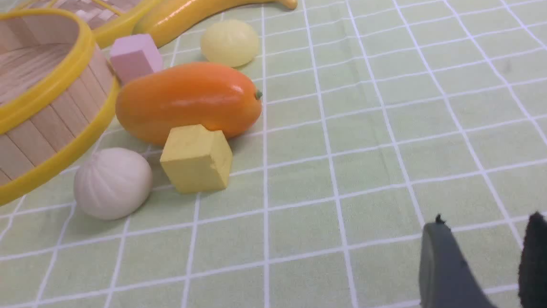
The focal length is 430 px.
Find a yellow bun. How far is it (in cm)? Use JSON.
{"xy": [230, 43], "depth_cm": 42.4}
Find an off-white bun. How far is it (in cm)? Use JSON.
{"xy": [112, 183], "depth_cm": 29.7}
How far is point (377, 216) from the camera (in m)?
0.280
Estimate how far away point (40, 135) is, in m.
0.343
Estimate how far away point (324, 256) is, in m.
0.266
